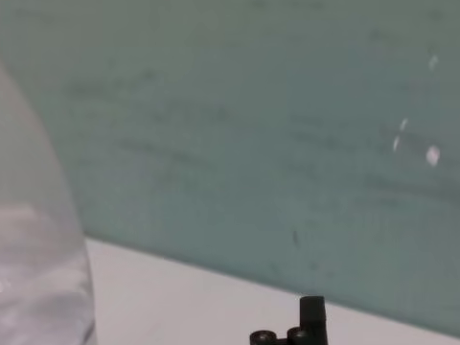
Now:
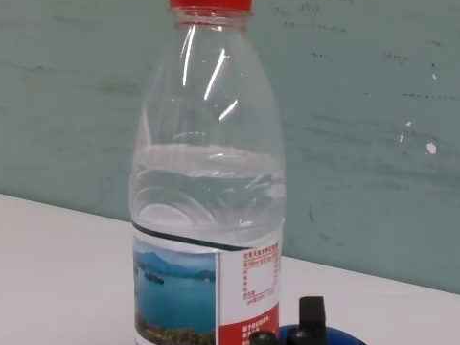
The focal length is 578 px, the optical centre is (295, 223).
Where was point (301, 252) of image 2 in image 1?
[287, 282]
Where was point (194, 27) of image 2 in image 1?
out of view
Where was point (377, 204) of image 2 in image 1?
[370, 226]
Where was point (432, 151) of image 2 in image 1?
[432, 159]
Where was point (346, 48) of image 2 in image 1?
[321, 31]
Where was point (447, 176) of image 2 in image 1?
[455, 192]
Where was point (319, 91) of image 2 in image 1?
[293, 87]
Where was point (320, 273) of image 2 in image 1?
hidden
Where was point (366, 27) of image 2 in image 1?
[343, 2]
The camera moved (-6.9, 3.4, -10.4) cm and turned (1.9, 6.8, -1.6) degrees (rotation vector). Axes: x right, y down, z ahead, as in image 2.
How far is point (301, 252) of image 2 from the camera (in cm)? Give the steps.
In image 1: (287, 282)
Lens distortion: small
Without the rotation = (287, 282) rotated by (-1.9, -6.8, 1.6) degrees = (216, 301)
Shift in x = 216 - 301 = -85 px
Pixels from centre = 216 - 295 = -79 px
Depth = (focal length × move right - pixels from centre × move ahead) / shift = (578 × (-6.9) - (-79) × (-10.4)) / (-85) = (-3988.2 - 821.6) / (-85) = -4809.8 / (-85) = 56.6 cm
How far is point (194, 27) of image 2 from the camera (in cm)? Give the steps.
In image 1: out of view, so can't triangulate
Estimated depth ≈ 21.5 cm
